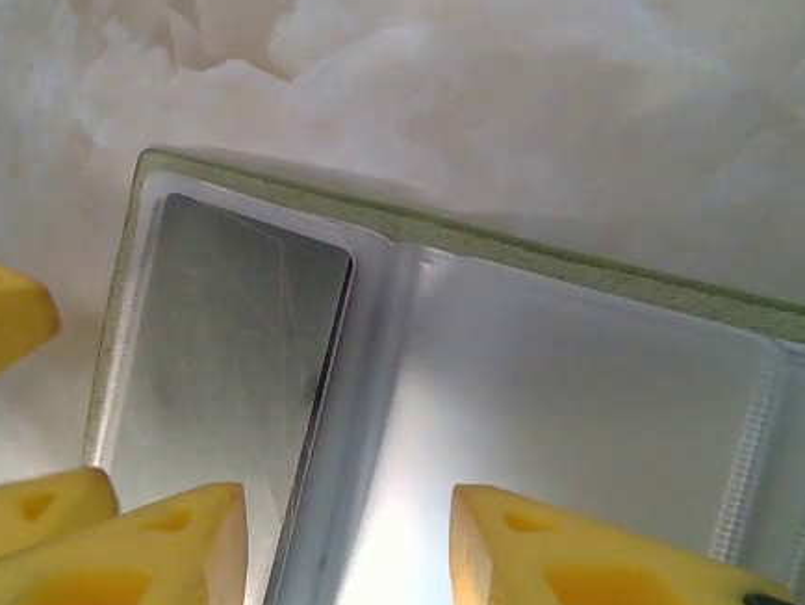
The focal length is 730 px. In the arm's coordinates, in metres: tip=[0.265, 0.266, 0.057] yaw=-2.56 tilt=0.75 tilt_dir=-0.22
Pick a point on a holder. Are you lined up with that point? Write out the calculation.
Holder: at (587, 266)
Going straight down, the gripper lands at: (487, 451)
Gap right in the image ≈ 0.018 m
Gap up in the image ≈ 0.033 m
Image right, in the arm's axes = (cos(yaw), sin(yaw)) = (cos(-2.56), sin(-2.56)) = (-0.836, -0.549)
Image up, in the arm's axes = (-sin(yaw), cos(yaw)) = (0.549, -0.836)
Move = gap right × image right + gap up × image up = 0.018 × (-0.836, -0.549) + 0.033 × (0.549, -0.836) = (0.003, -0.037) m
Goal = tip + move = (0.265, 0.266) + (0.003, -0.037) = (0.268, 0.229) m
Length of the move = √(0.003² + (-0.037)²) = 0.037 m
Lined up (within 0.02 m)? 0.037 ≥ 0.02, so no
